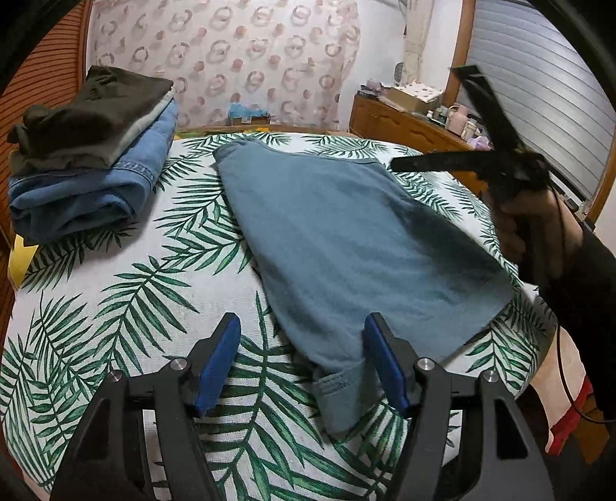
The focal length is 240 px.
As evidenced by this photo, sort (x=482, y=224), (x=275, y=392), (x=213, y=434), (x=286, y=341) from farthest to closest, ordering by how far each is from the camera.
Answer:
(x=482, y=224) > (x=286, y=341) > (x=275, y=392) > (x=213, y=434)

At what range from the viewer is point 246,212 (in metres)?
0.189

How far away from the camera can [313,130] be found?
137.0 cm

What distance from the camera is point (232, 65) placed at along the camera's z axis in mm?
1343

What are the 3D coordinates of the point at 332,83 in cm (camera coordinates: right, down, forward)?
(26.7, -153.0, 166.4)

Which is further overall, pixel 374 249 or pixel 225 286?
pixel 374 249

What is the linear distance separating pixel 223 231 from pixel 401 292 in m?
0.143

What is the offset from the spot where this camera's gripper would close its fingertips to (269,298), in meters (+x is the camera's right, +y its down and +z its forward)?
(-0.020, -0.010, 0.014)

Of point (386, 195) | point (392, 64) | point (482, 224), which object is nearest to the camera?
point (386, 195)

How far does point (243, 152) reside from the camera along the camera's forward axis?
257 millimetres

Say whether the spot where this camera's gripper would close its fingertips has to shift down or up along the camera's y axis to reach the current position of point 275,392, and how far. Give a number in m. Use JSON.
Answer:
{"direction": "down", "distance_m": 0.033}

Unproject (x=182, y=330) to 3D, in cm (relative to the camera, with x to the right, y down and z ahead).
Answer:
(-6.9, 4.1, 12.2)

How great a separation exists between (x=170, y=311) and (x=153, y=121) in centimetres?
21.5

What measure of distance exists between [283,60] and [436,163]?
1.979 m

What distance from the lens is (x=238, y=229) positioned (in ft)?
0.616

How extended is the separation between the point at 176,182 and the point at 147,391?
231 mm

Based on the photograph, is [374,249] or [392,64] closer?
[374,249]

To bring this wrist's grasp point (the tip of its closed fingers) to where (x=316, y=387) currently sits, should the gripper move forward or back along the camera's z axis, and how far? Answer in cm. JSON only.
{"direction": "back", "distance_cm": 2.8}

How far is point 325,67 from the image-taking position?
5.054 ft

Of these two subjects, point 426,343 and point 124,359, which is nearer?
point 124,359

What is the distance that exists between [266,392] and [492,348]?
0.175 metres

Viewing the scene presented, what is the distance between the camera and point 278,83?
5.144 ft

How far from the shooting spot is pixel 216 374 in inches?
3.19

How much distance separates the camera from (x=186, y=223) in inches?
7.26

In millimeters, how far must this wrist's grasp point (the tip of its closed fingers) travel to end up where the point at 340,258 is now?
58

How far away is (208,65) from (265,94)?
0.550 metres

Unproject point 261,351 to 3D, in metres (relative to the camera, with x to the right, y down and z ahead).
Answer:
(-0.022, 0.050, 0.122)
